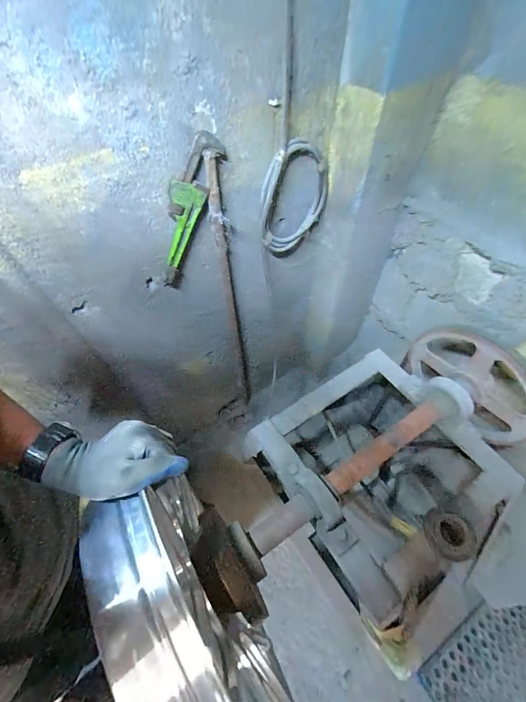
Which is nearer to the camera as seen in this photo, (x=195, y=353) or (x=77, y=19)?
(x=77, y=19)

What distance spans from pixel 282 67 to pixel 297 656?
141.7cm

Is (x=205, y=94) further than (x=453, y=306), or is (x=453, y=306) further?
(x=453, y=306)

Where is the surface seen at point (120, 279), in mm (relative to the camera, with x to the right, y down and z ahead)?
(-282, -142, 634)

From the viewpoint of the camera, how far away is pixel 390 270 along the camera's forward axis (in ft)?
3.198

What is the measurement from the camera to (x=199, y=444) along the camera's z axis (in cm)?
123.4

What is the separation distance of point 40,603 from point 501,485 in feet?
2.601

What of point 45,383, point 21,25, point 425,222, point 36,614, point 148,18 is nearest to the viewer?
point 21,25

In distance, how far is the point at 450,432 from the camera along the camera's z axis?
0.659m

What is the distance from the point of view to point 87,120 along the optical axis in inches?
17.09

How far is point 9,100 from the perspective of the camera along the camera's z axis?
0.384 metres

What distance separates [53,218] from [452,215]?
32.67 inches

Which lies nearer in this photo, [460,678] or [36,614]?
[36,614]

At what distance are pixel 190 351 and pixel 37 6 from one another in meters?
0.663

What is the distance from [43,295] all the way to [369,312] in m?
0.956

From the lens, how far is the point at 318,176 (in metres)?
0.719

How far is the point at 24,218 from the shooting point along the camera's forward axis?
0.473 meters

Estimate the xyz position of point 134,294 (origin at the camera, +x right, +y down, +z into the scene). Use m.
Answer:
(-0.274, -0.120, 0.684)

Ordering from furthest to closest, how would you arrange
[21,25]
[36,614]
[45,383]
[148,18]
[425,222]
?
[425,222] > [45,383] > [36,614] > [148,18] > [21,25]

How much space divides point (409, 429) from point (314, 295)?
0.546m

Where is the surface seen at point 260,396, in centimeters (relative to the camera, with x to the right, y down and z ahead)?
(-0.9, 19.0, 134.5)

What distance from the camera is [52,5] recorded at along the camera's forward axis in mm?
356

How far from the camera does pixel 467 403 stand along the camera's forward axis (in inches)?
24.76
